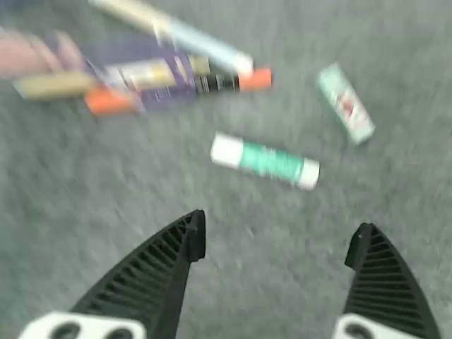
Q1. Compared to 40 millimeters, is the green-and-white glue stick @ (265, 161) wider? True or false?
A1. False.

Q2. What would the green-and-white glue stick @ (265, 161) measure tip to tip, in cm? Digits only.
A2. 8.2

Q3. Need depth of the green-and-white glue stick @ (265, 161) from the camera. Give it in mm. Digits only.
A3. 235

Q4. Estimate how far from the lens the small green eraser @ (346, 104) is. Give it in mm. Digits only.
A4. 239

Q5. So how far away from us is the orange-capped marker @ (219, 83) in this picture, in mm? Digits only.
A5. 246

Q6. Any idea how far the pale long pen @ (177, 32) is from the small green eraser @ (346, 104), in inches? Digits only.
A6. 5.4

